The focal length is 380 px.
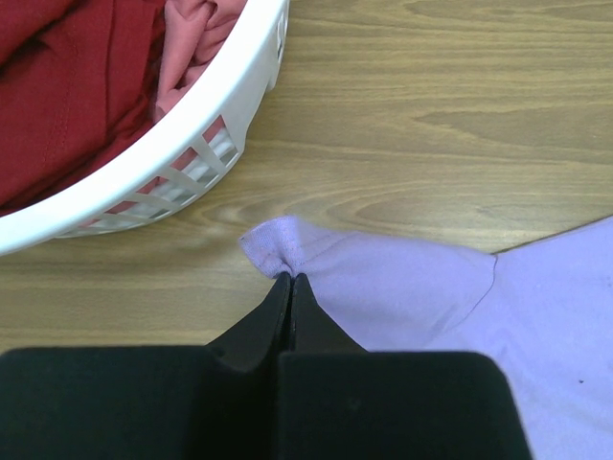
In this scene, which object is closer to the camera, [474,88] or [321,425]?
[321,425]

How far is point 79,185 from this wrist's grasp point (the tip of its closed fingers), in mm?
85

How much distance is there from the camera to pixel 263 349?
77 mm

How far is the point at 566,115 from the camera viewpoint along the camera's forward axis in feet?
0.979

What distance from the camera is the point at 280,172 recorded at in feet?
0.966

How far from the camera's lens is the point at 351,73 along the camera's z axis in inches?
11.80

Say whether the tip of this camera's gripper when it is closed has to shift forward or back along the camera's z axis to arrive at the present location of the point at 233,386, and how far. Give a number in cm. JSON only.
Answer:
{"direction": "back", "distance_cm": 10.4}

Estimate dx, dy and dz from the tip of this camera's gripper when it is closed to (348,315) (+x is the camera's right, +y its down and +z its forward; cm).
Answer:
(3.6, 4.3, 13.5)

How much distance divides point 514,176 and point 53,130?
0.309 metres

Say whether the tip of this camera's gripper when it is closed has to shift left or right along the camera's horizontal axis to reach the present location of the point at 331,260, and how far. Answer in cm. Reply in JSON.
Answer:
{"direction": "right", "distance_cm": 2.3}

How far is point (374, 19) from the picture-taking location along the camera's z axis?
0.302m

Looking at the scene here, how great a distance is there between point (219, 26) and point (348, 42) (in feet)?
0.443

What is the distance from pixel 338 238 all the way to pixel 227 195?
0.305ft

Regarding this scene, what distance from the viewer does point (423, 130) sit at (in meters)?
0.297

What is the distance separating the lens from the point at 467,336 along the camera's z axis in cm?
28.6

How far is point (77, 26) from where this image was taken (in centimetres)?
18.0

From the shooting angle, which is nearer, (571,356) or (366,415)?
(366,415)

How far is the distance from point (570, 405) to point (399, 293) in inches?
6.28

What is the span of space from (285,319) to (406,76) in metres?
0.263

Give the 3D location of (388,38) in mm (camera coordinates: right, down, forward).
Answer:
(64, -158, 301)

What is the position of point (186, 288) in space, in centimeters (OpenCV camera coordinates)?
(-9.5, 4.2, 28.9)

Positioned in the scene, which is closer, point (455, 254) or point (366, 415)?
point (366, 415)

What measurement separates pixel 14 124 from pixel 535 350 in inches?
14.30

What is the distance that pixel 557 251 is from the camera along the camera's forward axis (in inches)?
11.39

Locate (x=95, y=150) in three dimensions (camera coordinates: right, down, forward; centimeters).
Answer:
(-10.5, -4.1, 18.3)
